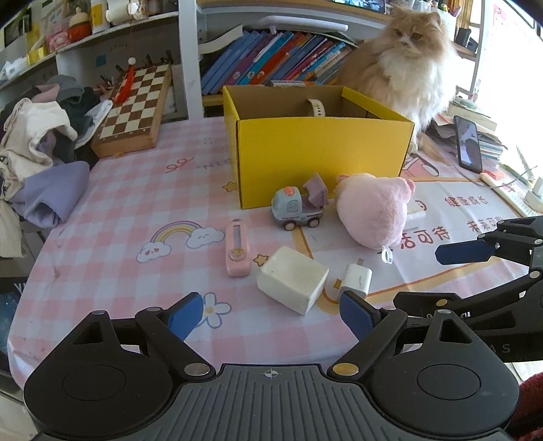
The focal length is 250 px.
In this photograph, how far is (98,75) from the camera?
0.616 m

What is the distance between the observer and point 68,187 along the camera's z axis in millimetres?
300

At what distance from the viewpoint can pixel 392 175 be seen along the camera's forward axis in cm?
33.6

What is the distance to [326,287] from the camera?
23.8 cm

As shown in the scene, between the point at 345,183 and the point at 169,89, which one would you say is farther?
the point at 169,89

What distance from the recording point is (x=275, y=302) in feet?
0.740

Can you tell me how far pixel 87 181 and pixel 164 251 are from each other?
0.242 metres

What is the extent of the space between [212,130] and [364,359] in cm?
54.6

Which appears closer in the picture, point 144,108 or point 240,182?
point 240,182

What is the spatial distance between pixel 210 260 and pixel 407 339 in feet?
0.697

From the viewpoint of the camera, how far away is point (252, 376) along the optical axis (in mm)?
57

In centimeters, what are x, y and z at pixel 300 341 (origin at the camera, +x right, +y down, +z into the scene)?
(2.4, 9.0, 19.9)

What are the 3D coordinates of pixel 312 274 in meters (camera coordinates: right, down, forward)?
(0.034, 0.034, 0.214)

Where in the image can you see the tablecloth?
[143, 190]

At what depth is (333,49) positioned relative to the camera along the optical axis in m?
0.569

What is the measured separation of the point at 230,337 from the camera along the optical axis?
199 mm

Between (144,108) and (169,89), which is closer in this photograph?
(144,108)

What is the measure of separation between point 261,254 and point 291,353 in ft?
0.363
